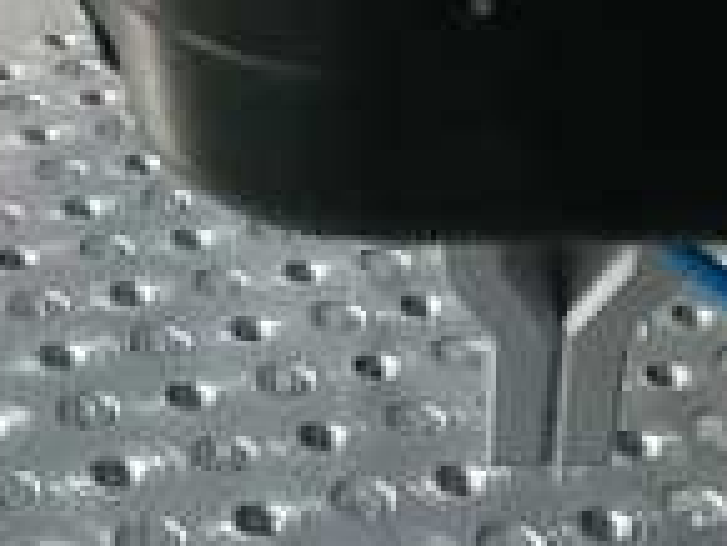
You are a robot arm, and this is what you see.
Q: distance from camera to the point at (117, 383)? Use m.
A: 0.21 m
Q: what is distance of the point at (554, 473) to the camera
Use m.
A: 0.20 m
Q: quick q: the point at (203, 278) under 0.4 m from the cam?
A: Yes
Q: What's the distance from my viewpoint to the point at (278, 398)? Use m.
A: 0.21 m
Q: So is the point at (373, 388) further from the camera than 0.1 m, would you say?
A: Yes
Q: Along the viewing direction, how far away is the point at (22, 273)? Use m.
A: 0.24 m
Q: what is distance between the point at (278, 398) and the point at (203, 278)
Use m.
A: 0.04 m
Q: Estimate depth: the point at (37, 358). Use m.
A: 0.22 m
